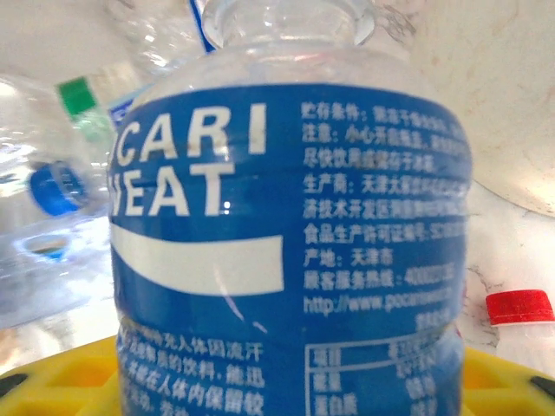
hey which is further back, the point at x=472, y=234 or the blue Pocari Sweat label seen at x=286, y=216 the point at x=472, y=234
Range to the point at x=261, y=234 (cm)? 4.9 cm
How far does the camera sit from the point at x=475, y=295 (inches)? 8.2 in
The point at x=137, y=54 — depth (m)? 0.228 m
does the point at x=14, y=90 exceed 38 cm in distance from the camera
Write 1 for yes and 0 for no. 0
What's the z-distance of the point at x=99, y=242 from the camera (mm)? 231 mm
